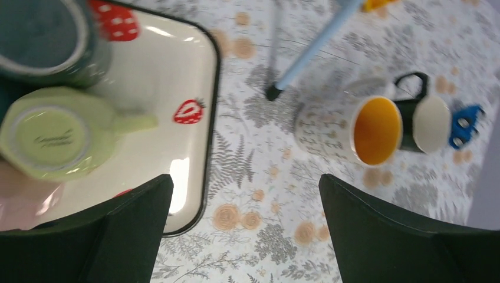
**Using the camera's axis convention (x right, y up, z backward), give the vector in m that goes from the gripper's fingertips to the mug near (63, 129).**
(-0.132, 0.029, -0.030)

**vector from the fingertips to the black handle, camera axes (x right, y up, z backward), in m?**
(0.250, 0.117, -0.214)

